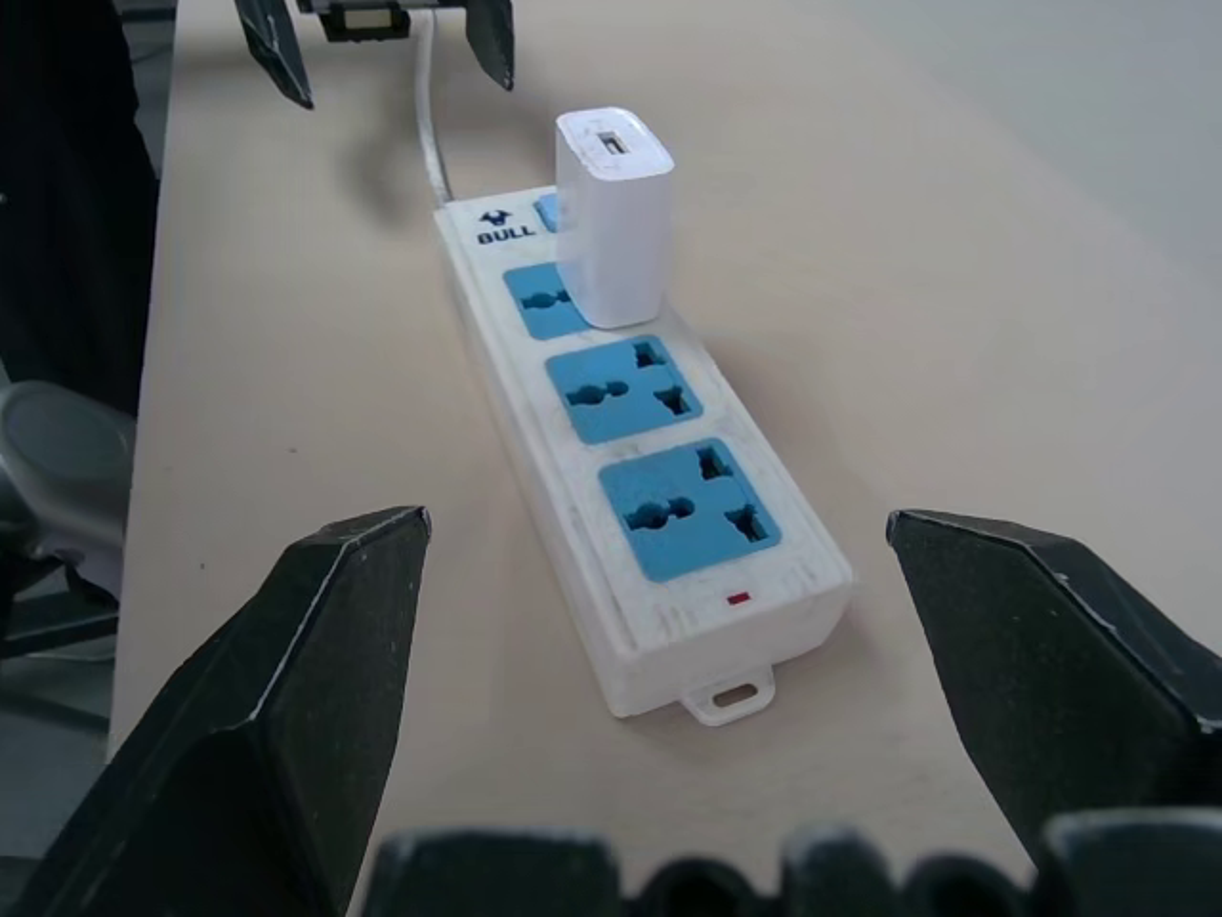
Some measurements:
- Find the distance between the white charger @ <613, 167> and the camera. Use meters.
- Approximately 0.186 m
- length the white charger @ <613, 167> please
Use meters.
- Approximately 0.058 m
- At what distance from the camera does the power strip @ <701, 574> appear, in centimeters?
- Approximately 16.3 cm
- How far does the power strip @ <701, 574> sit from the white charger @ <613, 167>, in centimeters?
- Approximately 10.1 cm
